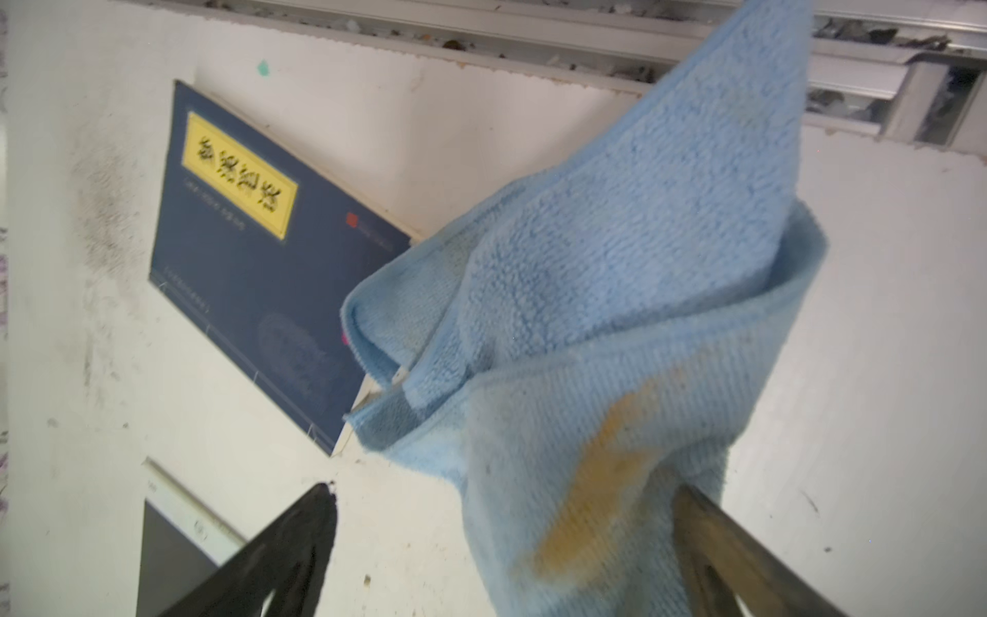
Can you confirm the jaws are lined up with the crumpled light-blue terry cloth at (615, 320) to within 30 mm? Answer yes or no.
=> no
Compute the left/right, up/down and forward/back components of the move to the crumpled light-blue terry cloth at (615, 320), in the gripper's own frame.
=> right 33 mm, then up 41 mm, then forward 24 mm
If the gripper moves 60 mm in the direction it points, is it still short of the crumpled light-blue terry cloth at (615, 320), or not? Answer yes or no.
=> no
